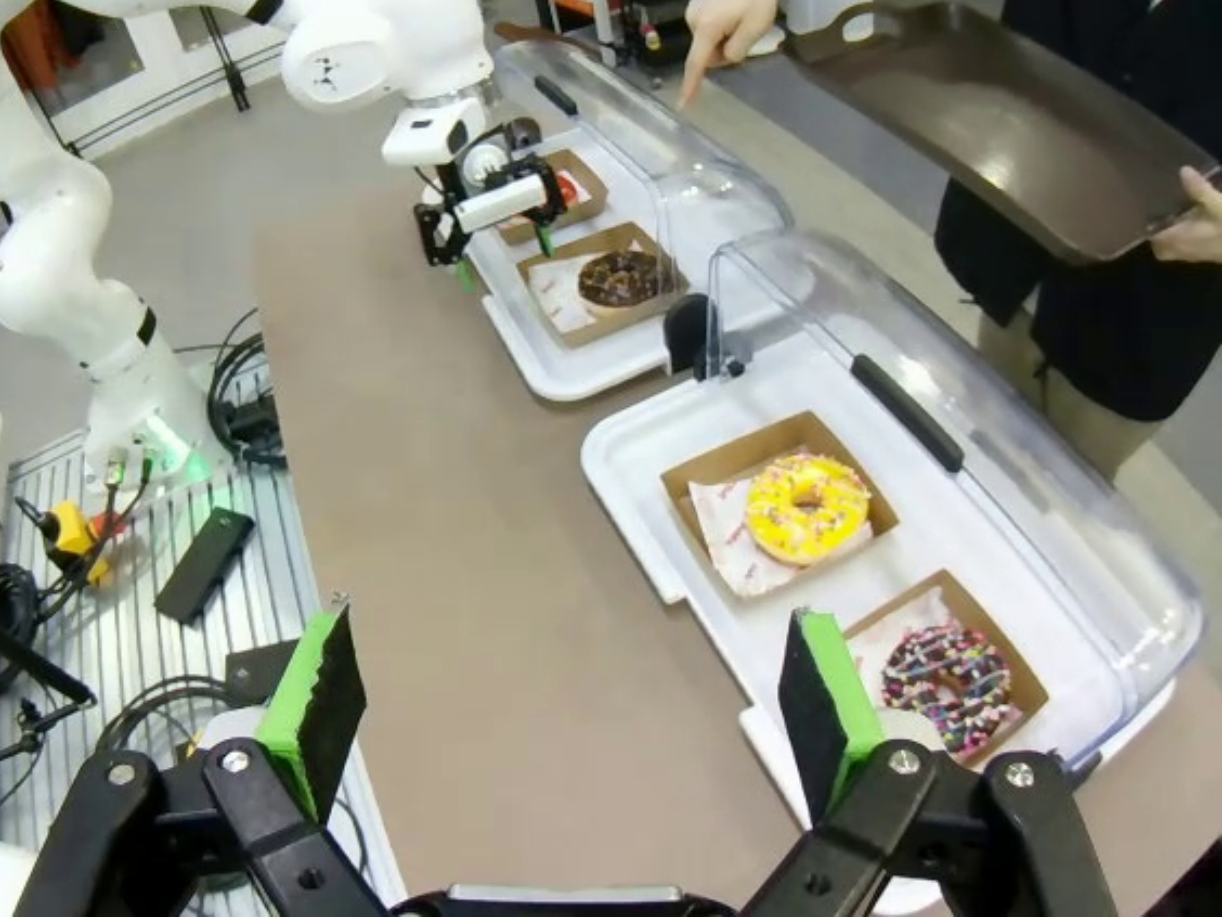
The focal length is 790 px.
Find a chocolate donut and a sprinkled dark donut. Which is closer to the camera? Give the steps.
Chocolate donut: at (618, 278), depth ≈ 78.8 cm
Sprinkled dark donut: at (950, 677), depth ≈ 44.5 cm
Compare the depths: 44.5 < 78.8
Answer: sprinkled dark donut
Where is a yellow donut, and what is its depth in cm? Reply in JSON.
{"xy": [811, 504], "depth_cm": 56.8}
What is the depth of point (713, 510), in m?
0.609
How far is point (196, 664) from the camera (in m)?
0.778
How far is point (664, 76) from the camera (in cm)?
311.4
